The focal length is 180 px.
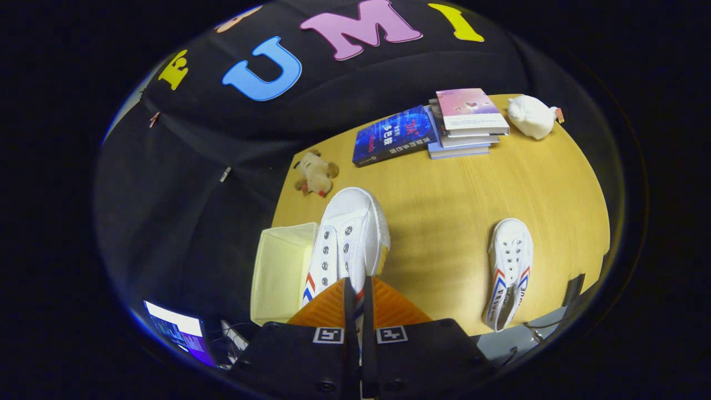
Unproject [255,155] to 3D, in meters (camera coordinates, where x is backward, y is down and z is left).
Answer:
(-0.939, -0.359, 0.645)

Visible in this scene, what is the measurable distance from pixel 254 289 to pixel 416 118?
68.4 cm

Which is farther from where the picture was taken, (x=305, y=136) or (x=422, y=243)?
(x=305, y=136)

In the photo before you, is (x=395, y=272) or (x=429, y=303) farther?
(x=395, y=272)

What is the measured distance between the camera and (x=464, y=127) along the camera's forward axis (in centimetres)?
33.3

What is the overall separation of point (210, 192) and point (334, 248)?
1077 millimetres

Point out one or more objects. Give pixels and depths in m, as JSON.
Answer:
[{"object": "open storage box", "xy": [280, 272], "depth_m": 0.417}, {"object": "white shoe", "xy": [347, 239], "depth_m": 0.159}, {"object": "table", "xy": [444, 194], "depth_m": 0.392}]

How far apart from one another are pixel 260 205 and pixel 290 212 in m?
0.513

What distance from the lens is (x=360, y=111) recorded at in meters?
0.668

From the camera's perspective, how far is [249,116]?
2.162 feet

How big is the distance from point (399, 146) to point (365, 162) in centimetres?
12.8

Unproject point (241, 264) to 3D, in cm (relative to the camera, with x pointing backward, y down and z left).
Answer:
(-84.1, 37.8, 69.5)

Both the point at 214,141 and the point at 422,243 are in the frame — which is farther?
the point at 214,141

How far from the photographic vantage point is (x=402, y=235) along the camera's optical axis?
15.78 inches

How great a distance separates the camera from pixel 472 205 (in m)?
0.345

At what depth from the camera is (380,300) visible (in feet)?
0.334

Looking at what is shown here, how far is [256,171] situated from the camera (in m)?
1.000

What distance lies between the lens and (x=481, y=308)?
23.4 cm
